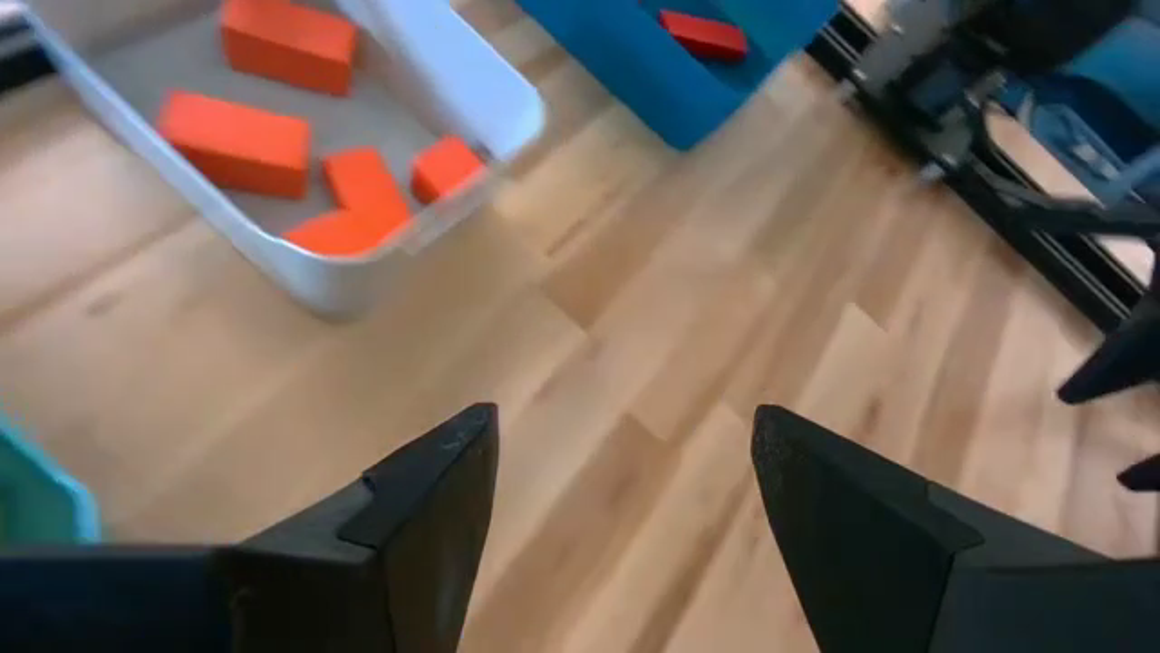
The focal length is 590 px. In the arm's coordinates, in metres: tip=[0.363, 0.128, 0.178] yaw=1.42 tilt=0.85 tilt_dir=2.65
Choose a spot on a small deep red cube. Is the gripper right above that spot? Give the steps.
Small deep red cube: at (711, 38)
Going straight down, the gripper lands at: (460, 536)
Gap right in the image: about 0.154 m
Gap up in the image: about 0.364 m
Image right, in the arm's axes = (cos(yaw), sin(yaw)) = (cos(1.42), sin(1.42)) = (0.150, 0.989)
Image up, in the arm's axes = (-sin(yaw), cos(yaw)) = (-0.989, 0.150)
Move = gap right * image right + gap up * image up = 0.154 * (0.150, 0.989) + 0.364 * (-0.989, 0.150) = (-0.337, 0.207) m
New position = tip + move = (0.363, 0.128) + (-0.337, 0.207) = (0.026, 0.335) m
Distance to move = sqrt((-0.337)^2 + 0.207^2) = 0.395 m
Lined up (within 0.02 m)? 0.395 >= 0.02, so no
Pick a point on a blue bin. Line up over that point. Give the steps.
Blue bin: at (678, 91)
Going straight down, the gripper lands at: (460, 536)
Gap right in the image: about 0.107 m
Gap up in the image: about 0.271 m
Image right, in the arm's axes = (cos(yaw), sin(yaw)) = (cos(1.42), sin(1.42)) = (0.150, 0.989)
Image up, in the arm's axes = (-sin(yaw), cos(yaw)) = (-0.989, 0.150)
Move = gap right * image right + gap up * image up = 0.107 * (0.150, 0.989) + 0.271 * (-0.989, 0.150) = (-0.252, 0.146) m
New position = tip + move = (0.363, 0.128) + (-0.252, 0.146) = (0.111, 0.274) m
Distance to move = sqrt((-0.252)^2 + 0.146^2) = 0.291 m
Lined up already (within 0.02 m)? 0.291 >= 0.02, so no
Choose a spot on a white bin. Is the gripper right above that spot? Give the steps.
White bin: at (135, 48)
Going straight down, the gripper lands at: (460, 536)
Gap right in the image: about -0.187 m
Gap up in the image: about 0.223 m
Image right, in the arm's axes = (cos(yaw), sin(yaw)) = (cos(1.42), sin(1.42)) = (0.150, 0.989)
Image up, in the arm's axes = (-sin(yaw), cos(yaw)) = (-0.989, 0.150)
Move = gap right * image right + gap up * image up = -0.187 * (0.150, 0.989) + 0.223 * (-0.989, 0.150) = (-0.249, -0.151) m
New position = tip + move = (0.363, 0.128) + (-0.249, -0.151) = (0.114, -0.023) m
Distance to move = sqrt((-0.249)^2 + (-0.151)^2) = 0.291 m
Lined up (within 0.02 m)? 0.291 >= 0.02, so no
